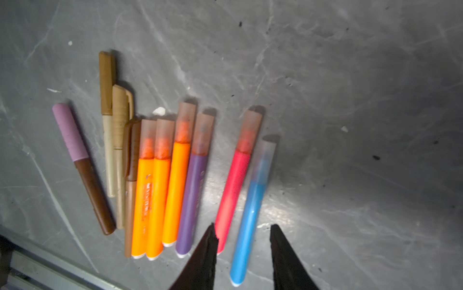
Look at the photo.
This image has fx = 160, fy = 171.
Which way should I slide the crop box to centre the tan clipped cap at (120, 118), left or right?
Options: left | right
left
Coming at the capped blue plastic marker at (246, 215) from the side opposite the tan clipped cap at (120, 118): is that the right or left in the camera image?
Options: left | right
right
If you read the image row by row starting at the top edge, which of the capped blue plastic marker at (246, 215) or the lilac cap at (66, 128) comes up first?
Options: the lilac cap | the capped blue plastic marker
the lilac cap
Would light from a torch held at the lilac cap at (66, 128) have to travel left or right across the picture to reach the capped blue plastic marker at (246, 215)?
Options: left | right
right
